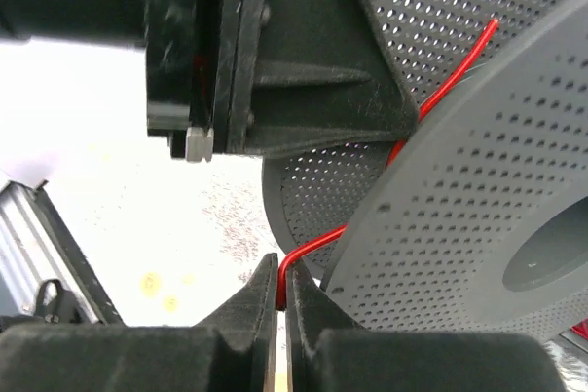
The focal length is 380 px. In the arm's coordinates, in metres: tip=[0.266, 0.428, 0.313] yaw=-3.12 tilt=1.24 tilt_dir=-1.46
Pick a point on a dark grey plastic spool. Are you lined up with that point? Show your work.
Dark grey plastic spool: at (433, 17)
Spot straight below the gripper: (358, 322)
Gap right in the image ≈ 0.064 m
Gap up in the image ≈ 0.078 m
Image right, in the arm's axes = (cos(yaw), sin(yaw)) = (cos(-3.12), sin(-3.12)) = (-1.000, -0.022)
Image up, in the arm's axes = (-sin(yaw), cos(yaw)) = (0.022, -1.000)
Move = gap right × image right + gap up × image up = 0.064 × (-1.000, -0.022) + 0.078 × (0.022, -1.000) = (-0.062, -0.079) m
New position = tip + move = (0.266, 0.428) + (-0.062, -0.079) = (0.204, 0.349) m
Distance to move = √((-0.062)² + (-0.079)²) = 0.100 m
Lined up (within 0.02 m)? 0.100 ≥ 0.02, so no
